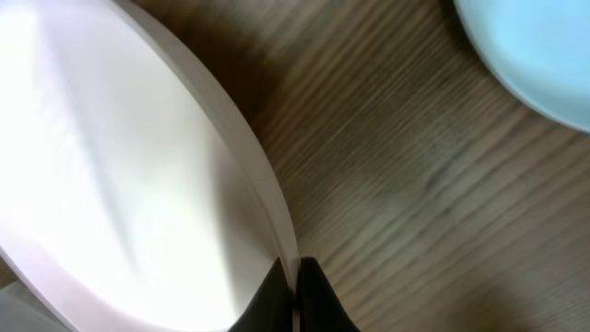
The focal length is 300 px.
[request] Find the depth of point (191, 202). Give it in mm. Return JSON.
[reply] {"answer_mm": 131}
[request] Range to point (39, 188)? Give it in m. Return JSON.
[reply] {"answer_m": 0.154}
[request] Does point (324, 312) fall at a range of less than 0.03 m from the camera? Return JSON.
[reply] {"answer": false}
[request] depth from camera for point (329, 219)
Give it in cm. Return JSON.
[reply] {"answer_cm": 16.5}
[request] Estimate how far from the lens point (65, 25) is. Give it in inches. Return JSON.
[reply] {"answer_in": 4.6}
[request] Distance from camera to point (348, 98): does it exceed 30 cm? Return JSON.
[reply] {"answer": false}
